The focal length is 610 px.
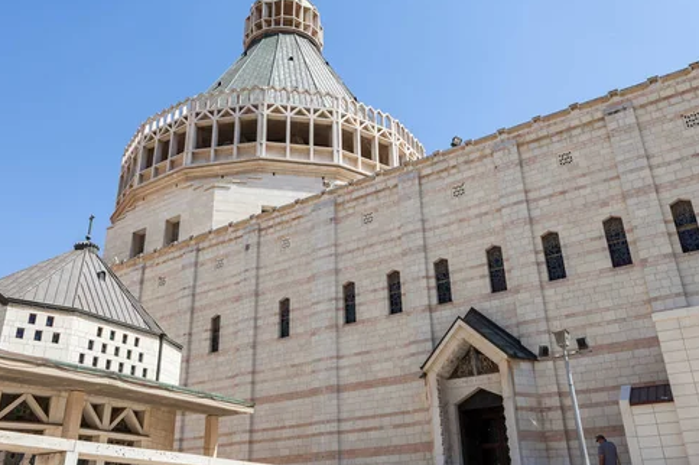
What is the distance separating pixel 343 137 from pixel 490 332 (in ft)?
73.4

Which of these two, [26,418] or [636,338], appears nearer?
[26,418]

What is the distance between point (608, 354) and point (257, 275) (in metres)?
15.0

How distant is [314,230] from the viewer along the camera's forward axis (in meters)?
26.3

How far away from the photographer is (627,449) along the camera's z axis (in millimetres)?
17148

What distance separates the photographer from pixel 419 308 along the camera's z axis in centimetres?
2200

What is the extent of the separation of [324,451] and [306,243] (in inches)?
343

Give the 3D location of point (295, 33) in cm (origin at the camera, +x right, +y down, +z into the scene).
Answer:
(-462, -1693, 5140)

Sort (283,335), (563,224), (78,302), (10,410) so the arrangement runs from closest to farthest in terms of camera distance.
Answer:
(10,410) < (78,302) < (563,224) < (283,335)

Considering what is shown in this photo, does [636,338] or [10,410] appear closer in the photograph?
[10,410]

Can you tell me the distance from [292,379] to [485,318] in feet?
27.7

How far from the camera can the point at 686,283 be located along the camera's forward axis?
17.7m

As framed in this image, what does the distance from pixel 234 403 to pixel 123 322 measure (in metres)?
4.21

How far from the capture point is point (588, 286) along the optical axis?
757 inches

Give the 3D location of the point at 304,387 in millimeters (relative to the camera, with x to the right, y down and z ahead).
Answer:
(-1783, 6059, 23763)

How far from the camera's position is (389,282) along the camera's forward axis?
23.6 metres

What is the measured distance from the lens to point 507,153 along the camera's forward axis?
22295 millimetres

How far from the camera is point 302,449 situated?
74.7 ft

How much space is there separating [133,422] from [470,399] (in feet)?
34.3

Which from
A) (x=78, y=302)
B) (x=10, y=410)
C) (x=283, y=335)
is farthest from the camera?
(x=283, y=335)

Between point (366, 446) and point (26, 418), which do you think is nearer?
point (26, 418)

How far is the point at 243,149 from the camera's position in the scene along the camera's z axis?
36.0 metres

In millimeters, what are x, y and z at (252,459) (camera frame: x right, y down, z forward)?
(-3827, 8909, 23843)
